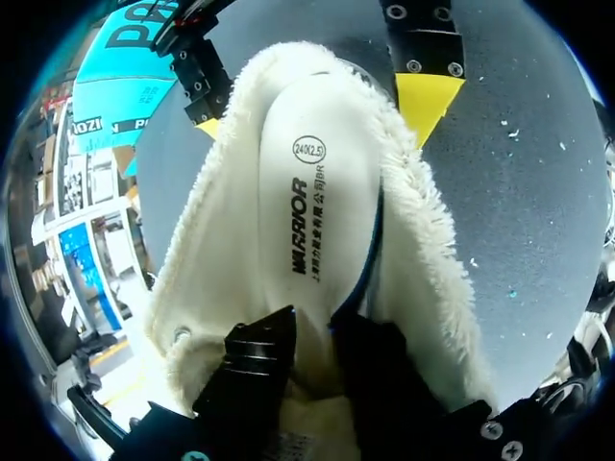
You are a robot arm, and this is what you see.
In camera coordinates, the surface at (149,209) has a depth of 29.7 cm.
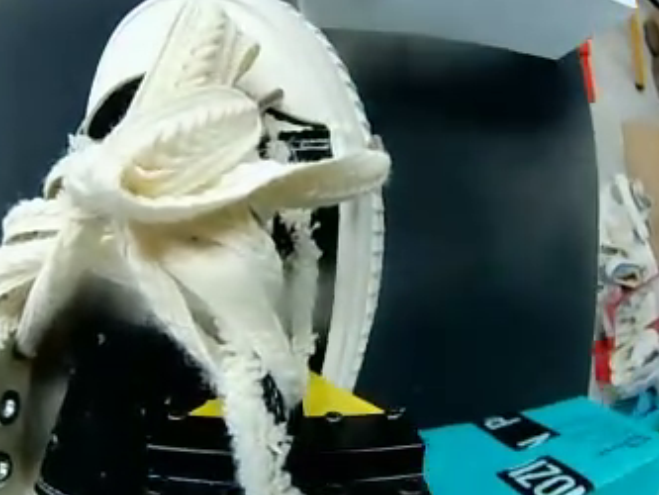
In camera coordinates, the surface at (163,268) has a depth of 8.3 cm.
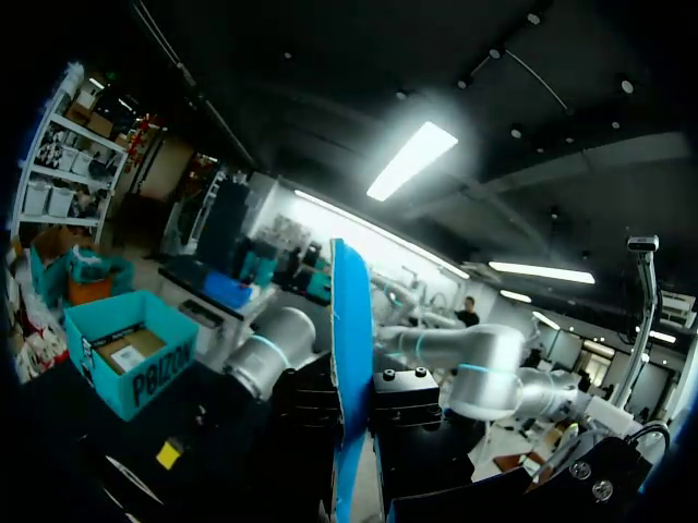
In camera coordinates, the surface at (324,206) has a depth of 500.2 cm.
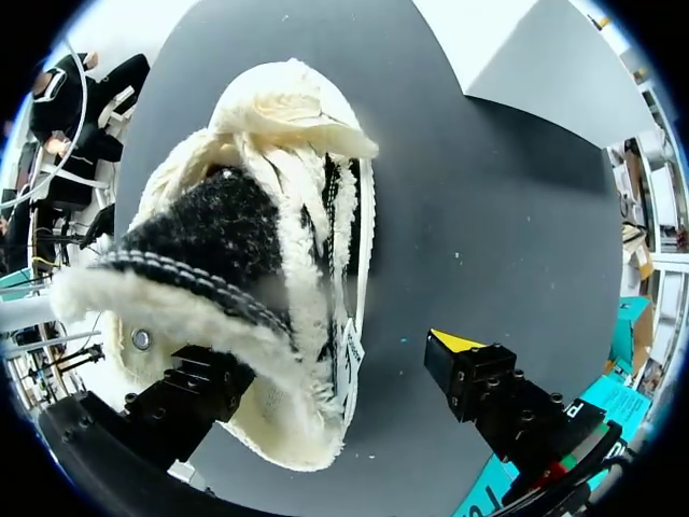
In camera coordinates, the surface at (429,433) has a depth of 14.7 cm.
